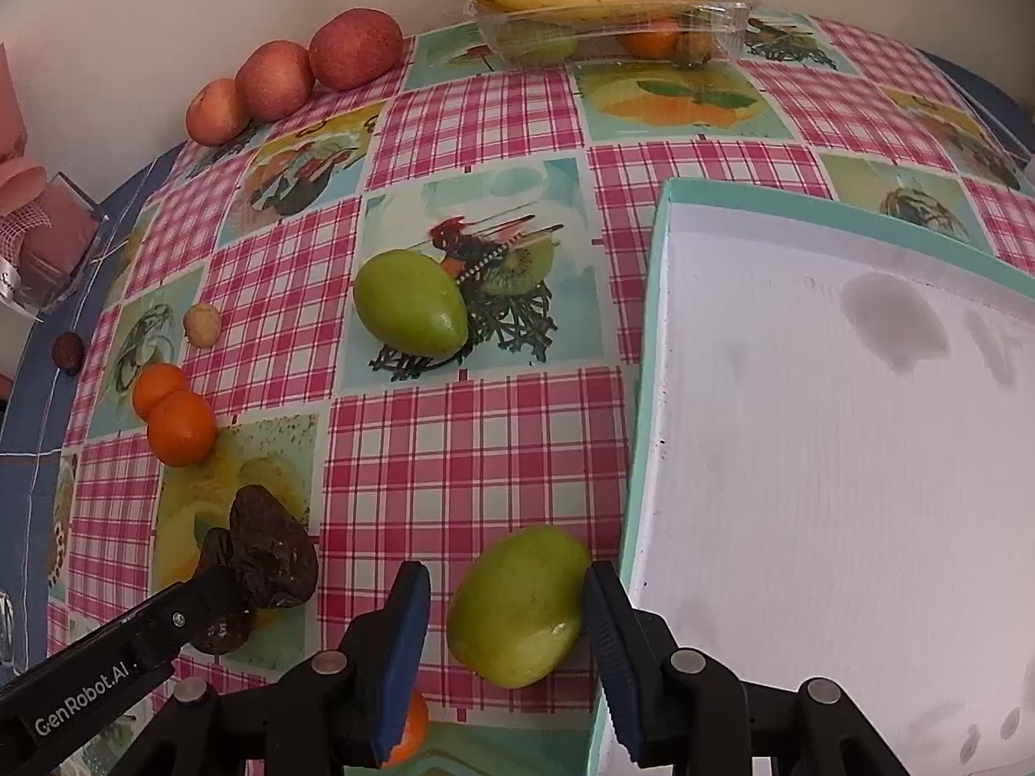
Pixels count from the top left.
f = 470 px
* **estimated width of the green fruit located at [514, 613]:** 3.4 centimetres
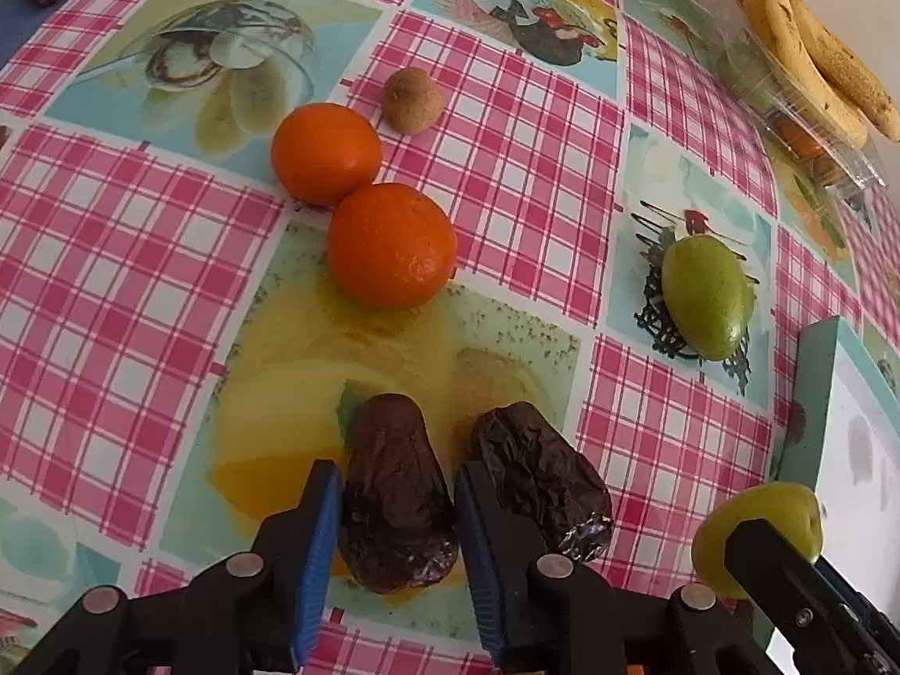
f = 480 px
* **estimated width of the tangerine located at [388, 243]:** 3.8 centimetres
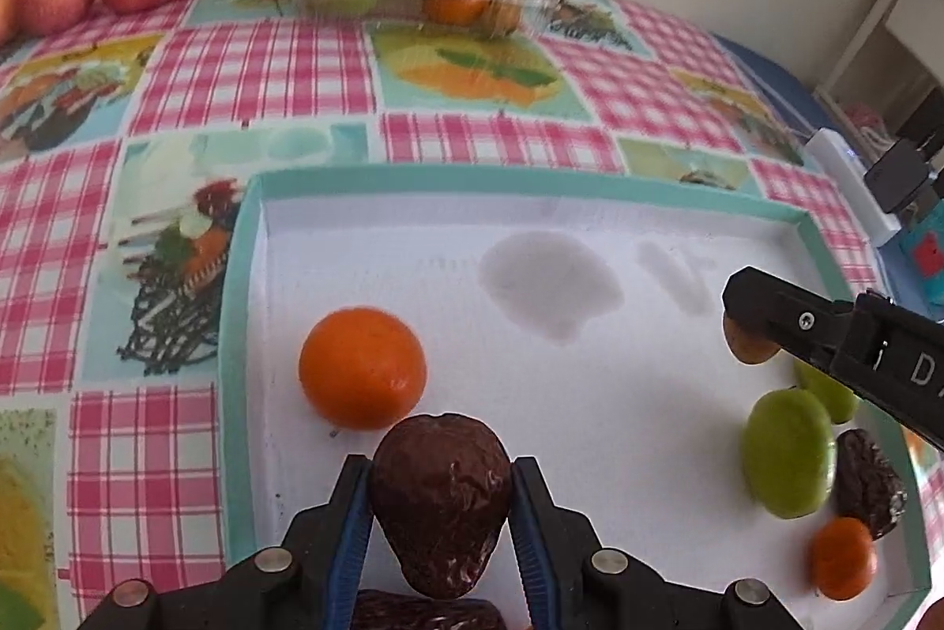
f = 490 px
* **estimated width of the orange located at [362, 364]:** 3.5 centimetres
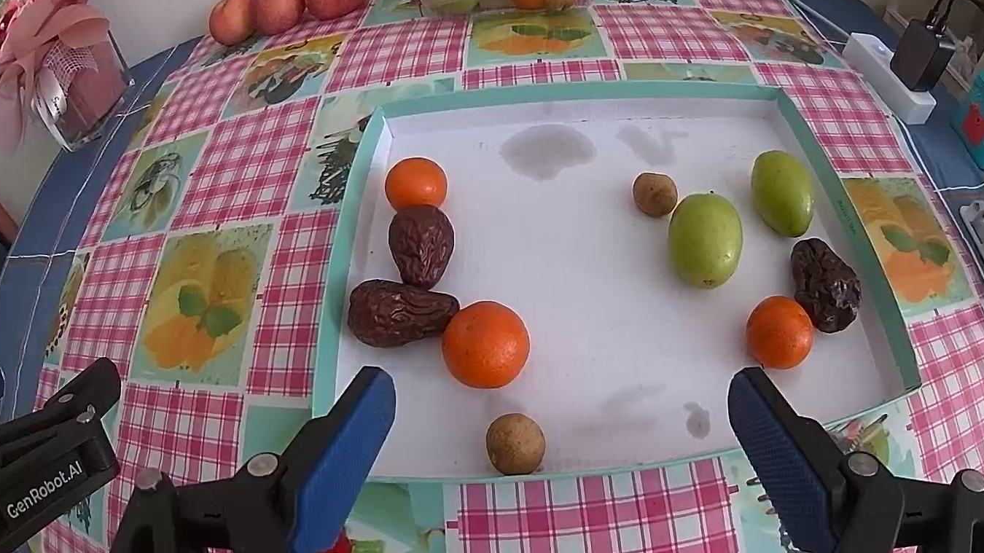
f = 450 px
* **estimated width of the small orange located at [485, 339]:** 3.6 centimetres
